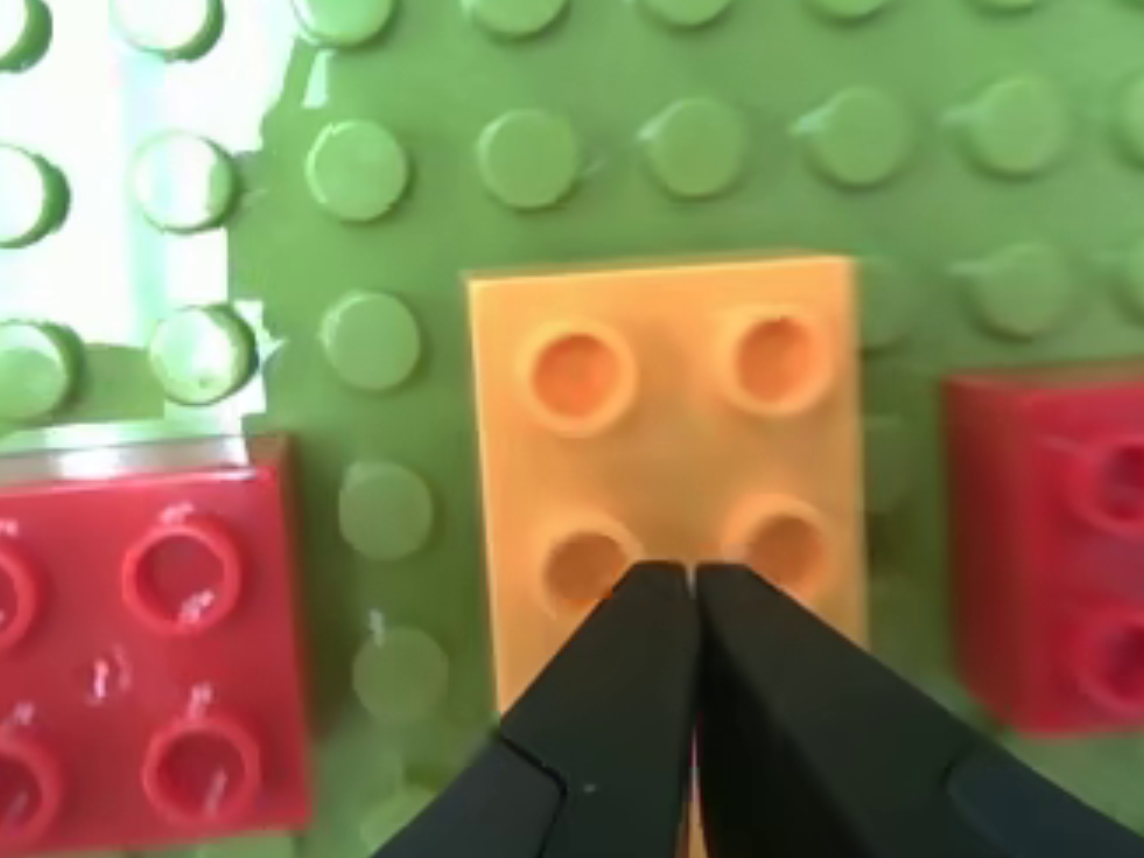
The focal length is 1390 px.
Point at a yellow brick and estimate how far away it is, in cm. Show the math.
Pixel: (669, 478)
Edge pixels: (479, 493), (863, 466)
Size in pixels = √((863 − 479)² + (493 − 466)²) = 385 px
Real size ≈ 3.3 cm
Distance = focal length × real size ÷ size in pixels = 1390 × 3.3 ÷ 385 = 11.9 cm
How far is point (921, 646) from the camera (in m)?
0.143
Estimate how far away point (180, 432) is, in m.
0.132
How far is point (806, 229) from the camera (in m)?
0.137
